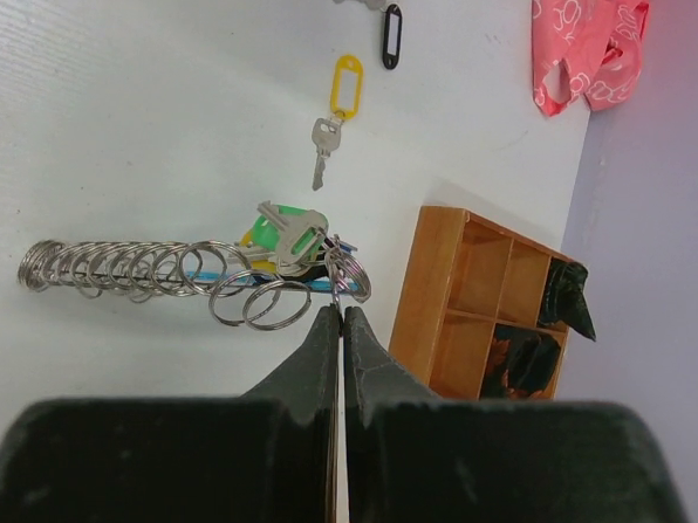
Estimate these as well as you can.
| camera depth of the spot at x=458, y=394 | 449mm |
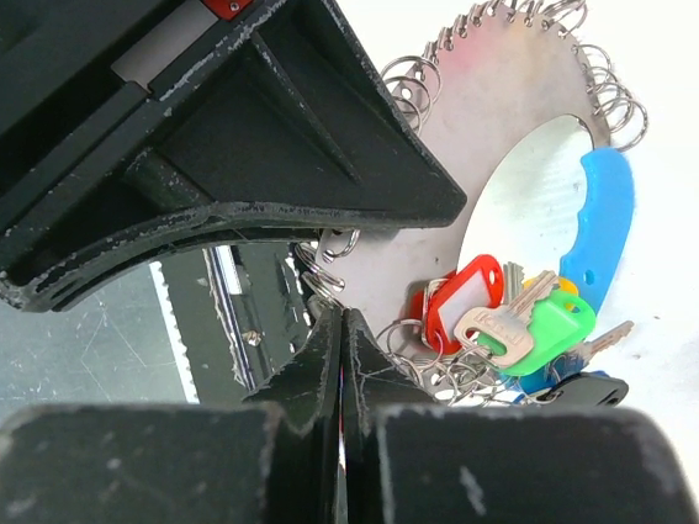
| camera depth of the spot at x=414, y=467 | 31mm |
